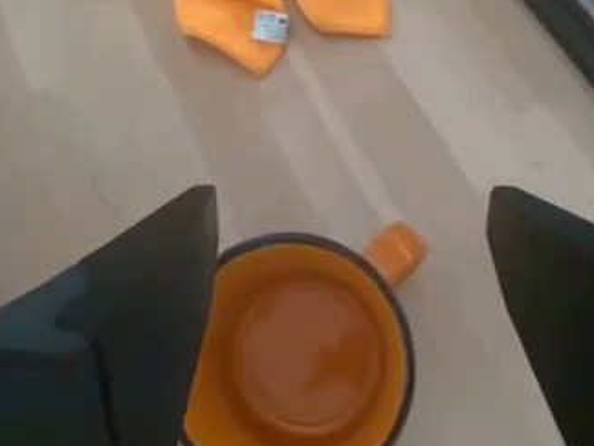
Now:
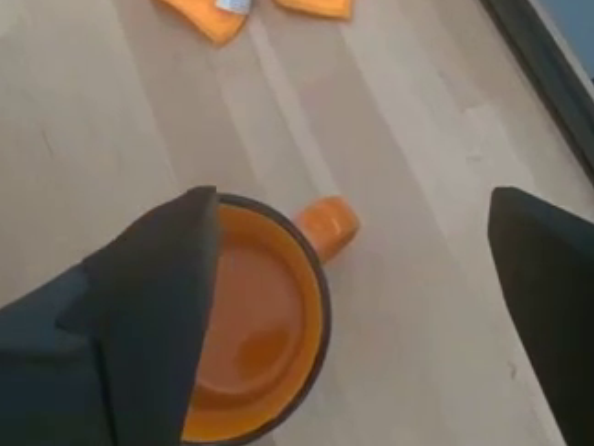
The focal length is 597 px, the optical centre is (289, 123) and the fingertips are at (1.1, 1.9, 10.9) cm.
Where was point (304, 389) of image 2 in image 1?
[395, 429]
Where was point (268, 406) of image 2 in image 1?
out of view
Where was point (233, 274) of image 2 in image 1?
[301, 307]
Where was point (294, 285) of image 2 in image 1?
[368, 317]
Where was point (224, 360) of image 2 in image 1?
[300, 396]
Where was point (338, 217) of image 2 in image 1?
[405, 244]
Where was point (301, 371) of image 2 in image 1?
[390, 409]
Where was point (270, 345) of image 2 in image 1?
[350, 380]
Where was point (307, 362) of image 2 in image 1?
[394, 398]
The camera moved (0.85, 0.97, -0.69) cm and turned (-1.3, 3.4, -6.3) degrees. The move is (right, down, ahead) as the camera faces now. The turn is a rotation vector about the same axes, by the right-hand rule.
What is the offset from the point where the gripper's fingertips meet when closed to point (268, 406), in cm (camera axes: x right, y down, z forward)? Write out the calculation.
Same point in image 1: out of view, so can't triangulate
Depth ≈ 27.5 cm
Right of the camera = (x - centre x) * depth / focal length = (268 - 289) * 27.5 / 597 = -1.0 cm
Down from the camera = (y - centre y) * depth / focal length = (406 - 123) * 27.5 / 597 = 13.0 cm
Offset = (right, down, depth) - fingertips = (-1.0, 13.0, 27.5) - (1.1, 1.9, 10.9) = (-2.1, 11.1, 16.6) cm
Between the fingers? no
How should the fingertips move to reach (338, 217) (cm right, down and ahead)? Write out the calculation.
Same point in image 1: (405, 244)
Lens distortion: small
Without the rotation = (405, 244) rotated by (1.3, -3.4, 6.3) degrees = (355, 239)
Disparity in y = 239 - 217 = 22 px
Pixels from centre = 239 - 123 = 116 px
Depth = (focal length * move down - pixels from centre * move ahead) / disparity = (597 * 0.97 - 116 * (-0.69)) / 22 = (579.09 - (-80.04)) / 22 = 659.13 / 22 = 30.0 cm
Right of the camera = (x - centre x) * depth / focal length = (338 - 289) * 30.0 / 597 = 2.5 cm
Down from the camera = (y - centre y) * depth / focal length = (217 - 123) * 30.0 / 597 = 4.7 cm
Offset = (right, down, depth) - fingertips = (2.5, 4.7, 30.0) - (1.1, 1.9, 10.9) = (1.4, 2.8, 19.1) cm
Between the fingers? no
